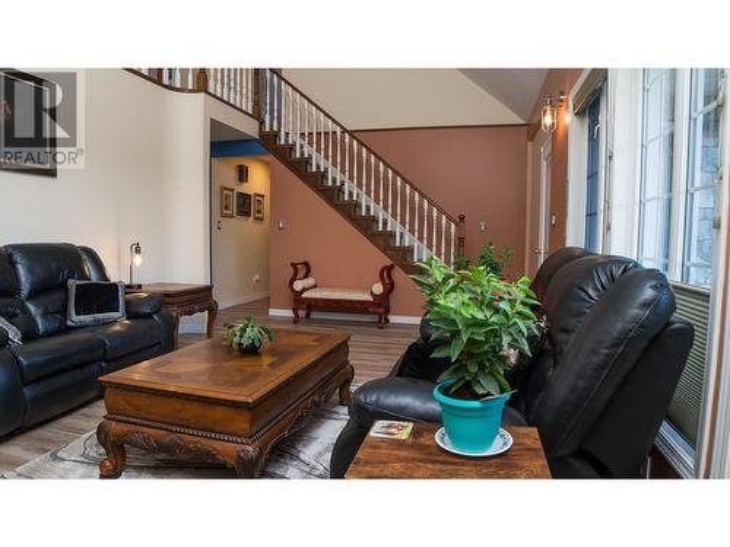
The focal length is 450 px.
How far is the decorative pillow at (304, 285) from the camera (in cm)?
604.7
